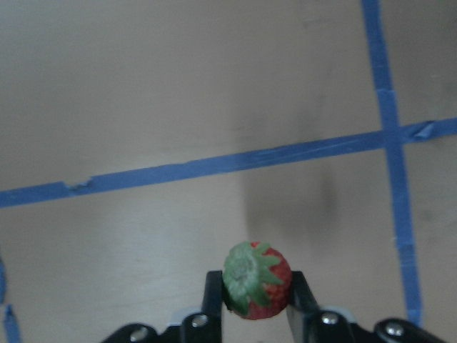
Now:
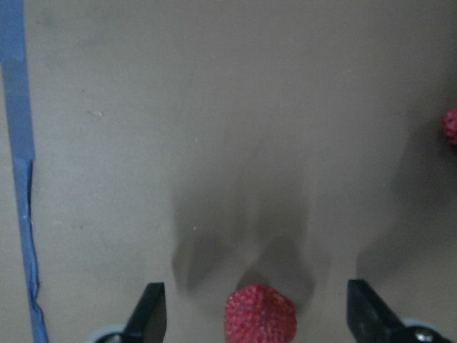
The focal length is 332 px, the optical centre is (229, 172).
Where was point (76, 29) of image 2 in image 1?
[441, 216]
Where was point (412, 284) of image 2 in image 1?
out of view
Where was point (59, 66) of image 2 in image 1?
[430, 242]
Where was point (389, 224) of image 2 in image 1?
out of view
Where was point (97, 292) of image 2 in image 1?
out of view
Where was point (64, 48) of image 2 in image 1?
[433, 229]
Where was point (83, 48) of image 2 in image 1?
[445, 227]
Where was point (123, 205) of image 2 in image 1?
out of view
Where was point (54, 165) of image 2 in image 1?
[428, 308]
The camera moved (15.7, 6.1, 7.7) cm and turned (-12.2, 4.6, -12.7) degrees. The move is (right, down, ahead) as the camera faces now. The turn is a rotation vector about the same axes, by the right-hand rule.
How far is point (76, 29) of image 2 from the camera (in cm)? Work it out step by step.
Match in image 1: (441, 216)
Lens distortion: small
Without the rotation = (441, 216) rotated by (12.2, -4.6, 12.7) degrees = (396, 185)
Parallax in x = 396 - 76 = 320 px
Pixels from centre = 396 - 229 = 167 px
Depth = (focal length × move right - pixels from centre × move ahead) / parallax = (332 × 15.7 - 167 × 7.7) / 320 = (5212.4 - 1285.9) / 320 = 3926.5 / 320 = 12.3 cm
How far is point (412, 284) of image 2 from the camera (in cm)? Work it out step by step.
Match in image 1: out of view, so can't triangulate
Depth by eye ≈ 15.5 cm
